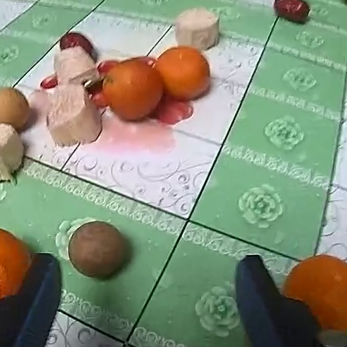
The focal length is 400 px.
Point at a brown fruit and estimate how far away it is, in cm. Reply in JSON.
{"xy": [97, 248], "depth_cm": 14.7}
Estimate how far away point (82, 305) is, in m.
0.15
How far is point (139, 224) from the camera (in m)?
0.17
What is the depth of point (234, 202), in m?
0.18
